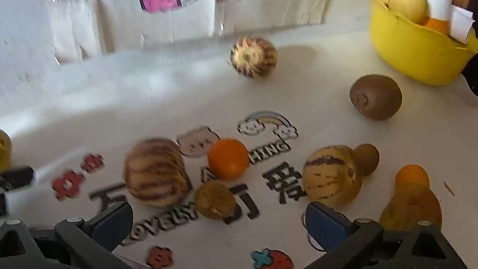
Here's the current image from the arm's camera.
To slide the kiwi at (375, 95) to the horizontal centre of the photo, which way should it move, right or left?
Answer:
Left
For someone standing behind the camera and facing the same way, is the small orange at (227, 156) to their left or right of the kiwi?
Answer:
Left
Compared with the small orange at (227, 156), does the kiwi have more room between it and the photo's top edge?
Answer:
No
